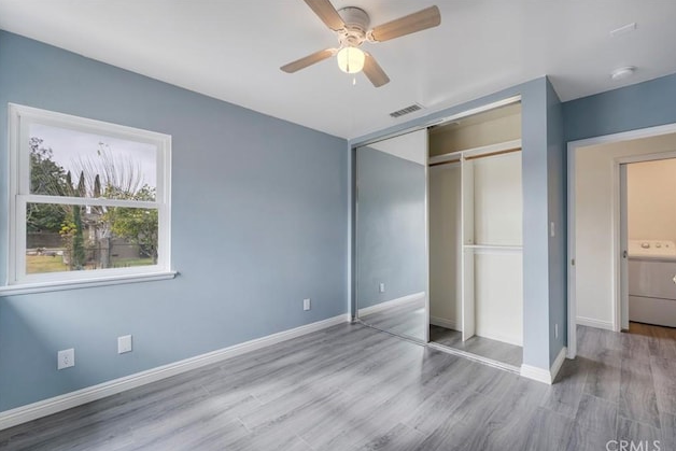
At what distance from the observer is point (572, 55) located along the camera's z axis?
2.15 meters

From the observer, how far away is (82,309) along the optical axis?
2.15m

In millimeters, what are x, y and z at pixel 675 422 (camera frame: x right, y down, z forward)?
(2216, 1294, 1923)

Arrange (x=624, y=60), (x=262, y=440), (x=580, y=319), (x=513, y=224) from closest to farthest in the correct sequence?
(x=262, y=440) < (x=624, y=60) < (x=513, y=224) < (x=580, y=319)

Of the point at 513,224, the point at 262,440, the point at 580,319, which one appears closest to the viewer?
the point at 262,440

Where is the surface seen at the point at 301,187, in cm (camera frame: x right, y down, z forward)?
(-45, -46, 364)

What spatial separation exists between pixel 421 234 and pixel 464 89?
157 cm

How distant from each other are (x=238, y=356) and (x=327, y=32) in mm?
2937

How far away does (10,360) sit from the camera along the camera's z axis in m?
1.90

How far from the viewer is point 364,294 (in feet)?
13.8

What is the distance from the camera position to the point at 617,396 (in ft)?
7.29

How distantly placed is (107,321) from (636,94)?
475 centimetres

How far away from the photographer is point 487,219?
3422 millimetres

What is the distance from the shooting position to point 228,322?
9.66ft

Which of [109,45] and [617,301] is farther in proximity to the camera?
[617,301]

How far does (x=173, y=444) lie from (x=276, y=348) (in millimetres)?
1450

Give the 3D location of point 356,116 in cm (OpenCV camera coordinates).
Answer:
(22, -124, 337)

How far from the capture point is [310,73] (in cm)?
242

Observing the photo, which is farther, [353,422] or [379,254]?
[379,254]

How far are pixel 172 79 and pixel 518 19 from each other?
2622mm

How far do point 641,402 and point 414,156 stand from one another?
9.31 ft

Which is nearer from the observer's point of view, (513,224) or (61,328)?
(61,328)

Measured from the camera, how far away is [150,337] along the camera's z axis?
2459mm
